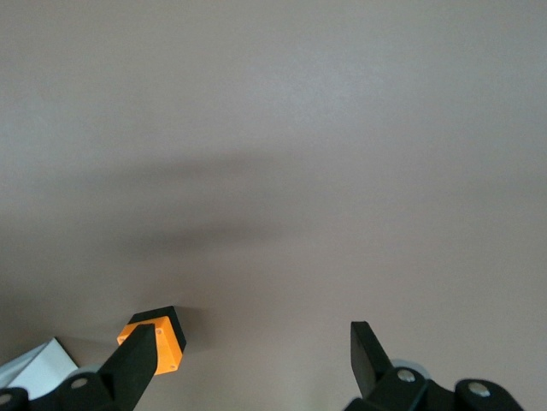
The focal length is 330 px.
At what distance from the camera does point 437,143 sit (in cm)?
49.1

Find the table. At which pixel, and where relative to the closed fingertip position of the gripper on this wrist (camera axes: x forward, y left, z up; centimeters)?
[281,128], offset (31.7, -2.0, 17.3)

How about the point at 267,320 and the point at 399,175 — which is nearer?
the point at 399,175

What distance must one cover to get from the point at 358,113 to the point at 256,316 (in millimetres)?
362

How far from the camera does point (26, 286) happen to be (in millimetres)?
533

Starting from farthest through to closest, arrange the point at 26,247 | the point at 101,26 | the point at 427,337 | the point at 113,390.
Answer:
the point at 427,337 > the point at 26,247 > the point at 101,26 > the point at 113,390

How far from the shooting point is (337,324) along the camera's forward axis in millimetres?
563

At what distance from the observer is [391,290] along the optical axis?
1.802ft

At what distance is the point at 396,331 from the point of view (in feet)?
1.867

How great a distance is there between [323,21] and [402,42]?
113 millimetres

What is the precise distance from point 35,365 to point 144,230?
0.258 meters

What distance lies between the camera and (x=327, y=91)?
0.470 meters

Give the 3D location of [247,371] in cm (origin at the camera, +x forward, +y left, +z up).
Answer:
(58.3, 5.0, -29.1)

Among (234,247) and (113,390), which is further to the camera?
(234,247)

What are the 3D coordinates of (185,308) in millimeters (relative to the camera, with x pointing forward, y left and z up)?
(550, 151, -169)

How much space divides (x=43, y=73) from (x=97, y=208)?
201 millimetres

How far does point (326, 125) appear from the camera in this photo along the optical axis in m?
0.481

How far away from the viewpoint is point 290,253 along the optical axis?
1.736ft
